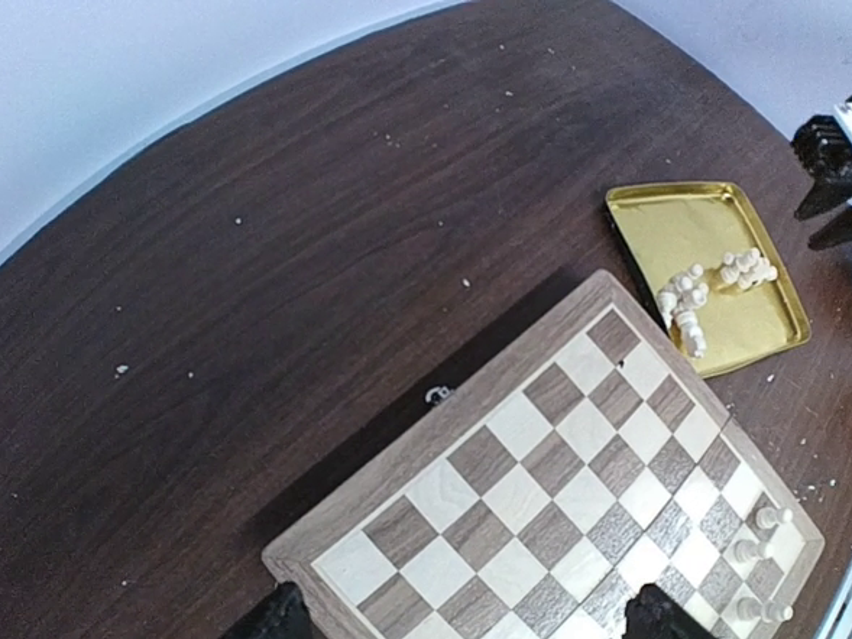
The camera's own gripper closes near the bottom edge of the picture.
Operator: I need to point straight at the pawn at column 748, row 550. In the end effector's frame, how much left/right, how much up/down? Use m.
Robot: Aligning the claw with the pawn at column 748, row 550 in the gripper frame takes 0.19 meters right and 0.15 meters down.
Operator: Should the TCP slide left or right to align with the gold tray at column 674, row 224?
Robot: Right, no doubt.
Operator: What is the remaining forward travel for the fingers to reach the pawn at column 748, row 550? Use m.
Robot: Looks like 0.14 meters.
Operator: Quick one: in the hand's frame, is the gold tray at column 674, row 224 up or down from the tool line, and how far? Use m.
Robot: In the tool frame, the vertical correction needed to align with the gold tray at column 674, row 224 is 0.03 meters up.
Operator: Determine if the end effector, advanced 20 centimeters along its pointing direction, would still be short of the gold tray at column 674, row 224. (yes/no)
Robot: Yes.
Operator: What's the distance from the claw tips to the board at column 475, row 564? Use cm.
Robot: The fingertips are 17 centimeters from the board at column 475, row 564.
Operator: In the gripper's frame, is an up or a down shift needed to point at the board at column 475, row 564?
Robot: To aim directly at the board at column 475, row 564, the end effector must shift, in its own frame, down.
